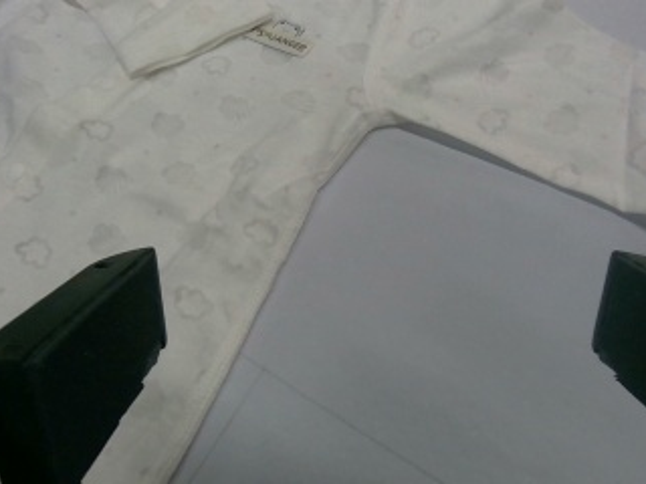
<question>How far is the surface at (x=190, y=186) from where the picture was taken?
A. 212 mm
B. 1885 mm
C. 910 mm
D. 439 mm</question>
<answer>A</answer>
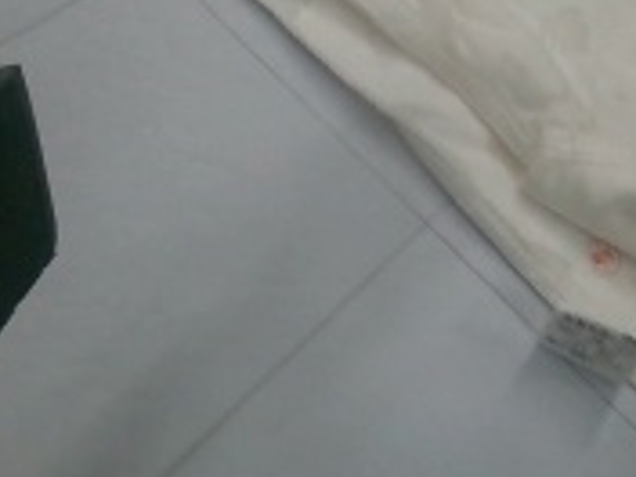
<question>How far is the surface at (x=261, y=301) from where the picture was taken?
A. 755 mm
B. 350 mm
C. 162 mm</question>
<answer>C</answer>
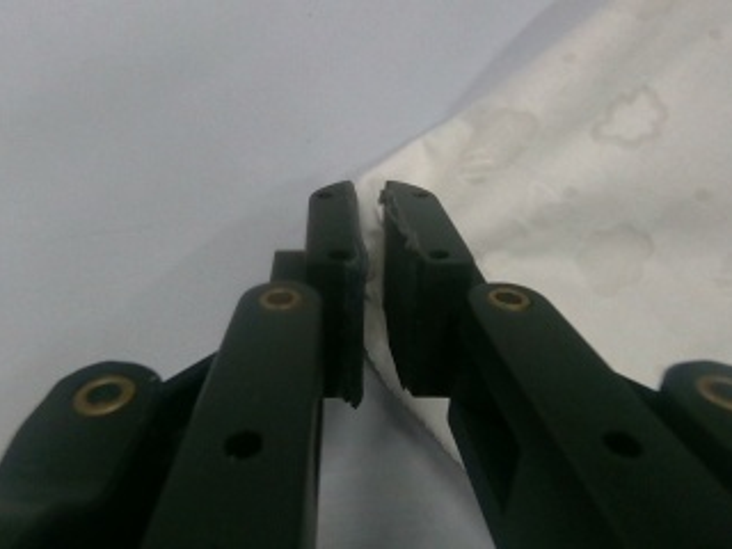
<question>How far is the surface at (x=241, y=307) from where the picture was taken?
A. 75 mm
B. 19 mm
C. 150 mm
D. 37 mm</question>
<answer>A</answer>
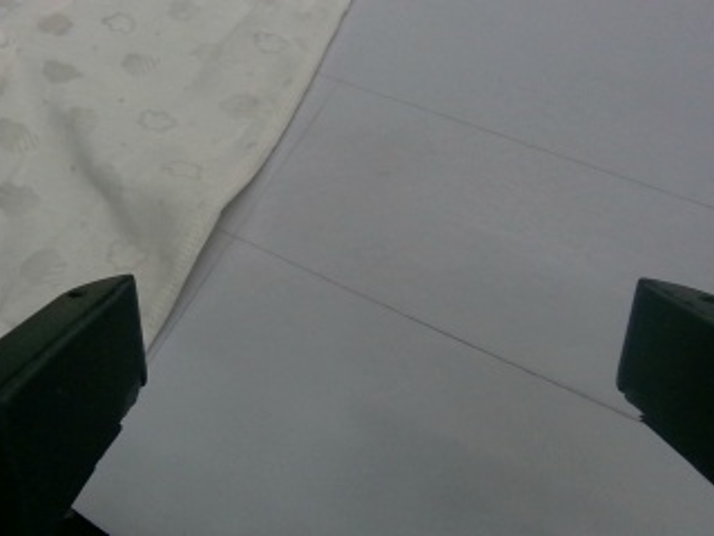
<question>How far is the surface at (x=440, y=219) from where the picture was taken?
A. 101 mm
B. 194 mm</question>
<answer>B</answer>
